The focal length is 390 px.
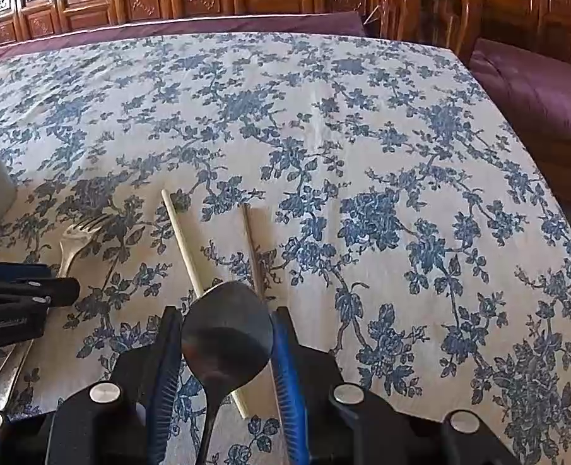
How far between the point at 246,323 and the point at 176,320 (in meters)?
0.02

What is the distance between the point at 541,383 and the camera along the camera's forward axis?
0.19 m

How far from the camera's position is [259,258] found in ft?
0.86

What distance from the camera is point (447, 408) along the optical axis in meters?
0.19

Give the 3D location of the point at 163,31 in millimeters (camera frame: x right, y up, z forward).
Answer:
(-355, 616, 1030)

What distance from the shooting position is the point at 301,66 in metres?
0.50

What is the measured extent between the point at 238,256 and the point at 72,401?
0.19 metres

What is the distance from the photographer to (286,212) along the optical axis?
0.29m

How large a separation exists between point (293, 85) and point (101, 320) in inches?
14.02

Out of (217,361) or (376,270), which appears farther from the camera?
(376,270)

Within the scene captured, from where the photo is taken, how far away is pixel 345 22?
1028mm

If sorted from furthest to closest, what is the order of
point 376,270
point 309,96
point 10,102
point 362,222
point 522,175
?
1. point 10,102
2. point 309,96
3. point 522,175
4. point 362,222
5. point 376,270

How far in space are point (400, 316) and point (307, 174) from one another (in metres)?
0.15

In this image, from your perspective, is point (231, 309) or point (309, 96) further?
point (309, 96)

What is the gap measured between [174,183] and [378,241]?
0.566 feet

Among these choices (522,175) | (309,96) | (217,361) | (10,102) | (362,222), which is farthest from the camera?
(10,102)

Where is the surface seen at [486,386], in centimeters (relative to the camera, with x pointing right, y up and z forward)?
(12.1, -8.9, 19.4)

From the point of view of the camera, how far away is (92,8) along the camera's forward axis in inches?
45.42

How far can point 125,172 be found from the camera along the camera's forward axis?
1.073 feet

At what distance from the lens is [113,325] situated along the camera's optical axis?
218 mm

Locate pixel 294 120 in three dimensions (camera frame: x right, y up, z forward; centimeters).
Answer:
(1.2, 11.5, 39.4)

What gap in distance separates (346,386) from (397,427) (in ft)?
0.06

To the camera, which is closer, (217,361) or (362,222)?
(217,361)
